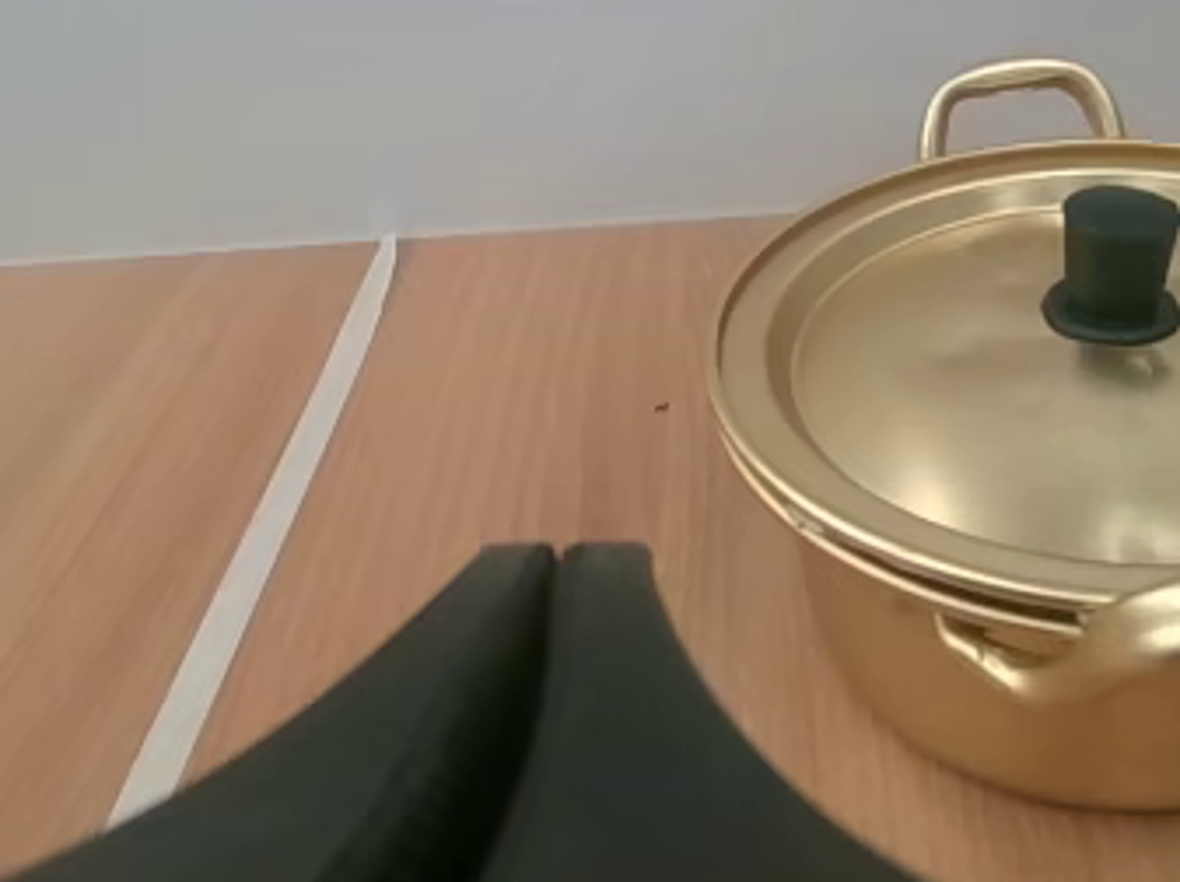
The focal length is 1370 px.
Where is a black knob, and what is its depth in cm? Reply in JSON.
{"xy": [1118, 232], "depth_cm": 26.5}
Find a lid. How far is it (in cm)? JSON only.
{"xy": [1059, 372], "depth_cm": 26.7}
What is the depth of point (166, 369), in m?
0.449
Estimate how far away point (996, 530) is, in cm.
24.0
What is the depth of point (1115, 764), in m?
0.250
